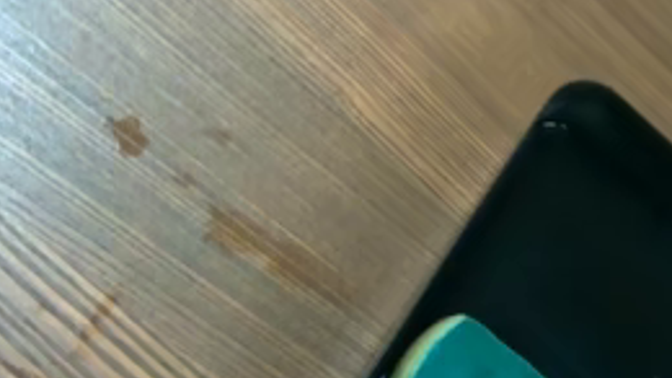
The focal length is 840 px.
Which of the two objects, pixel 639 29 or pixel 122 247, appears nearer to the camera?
pixel 122 247

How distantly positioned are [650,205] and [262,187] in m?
0.18

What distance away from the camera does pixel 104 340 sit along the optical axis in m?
0.33

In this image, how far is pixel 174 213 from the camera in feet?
1.15

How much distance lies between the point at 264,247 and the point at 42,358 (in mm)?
89

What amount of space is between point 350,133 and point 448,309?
0.09m

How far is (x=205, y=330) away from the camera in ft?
1.12

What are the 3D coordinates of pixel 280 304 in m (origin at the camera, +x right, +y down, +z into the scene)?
(-0.021, 0.047, 0.350)

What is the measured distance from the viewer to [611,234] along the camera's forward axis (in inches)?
15.24

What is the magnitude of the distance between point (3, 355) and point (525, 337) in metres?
0.20

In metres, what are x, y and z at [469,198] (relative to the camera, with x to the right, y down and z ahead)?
(0.060, 0.004, 0.378)

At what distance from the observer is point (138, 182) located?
35.0 cm

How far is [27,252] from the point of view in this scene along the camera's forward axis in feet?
1.10

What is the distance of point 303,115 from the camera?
0.37 m

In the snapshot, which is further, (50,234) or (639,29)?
(639,29)

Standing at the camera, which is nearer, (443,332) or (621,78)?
(443,332)

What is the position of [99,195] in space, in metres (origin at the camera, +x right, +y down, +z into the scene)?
(-0.086, 0.004, 0.345)

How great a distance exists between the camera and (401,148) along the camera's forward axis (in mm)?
376

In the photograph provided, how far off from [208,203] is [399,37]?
0.370ft

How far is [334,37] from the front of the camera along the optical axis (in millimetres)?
382

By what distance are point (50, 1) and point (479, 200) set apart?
0.606 feet
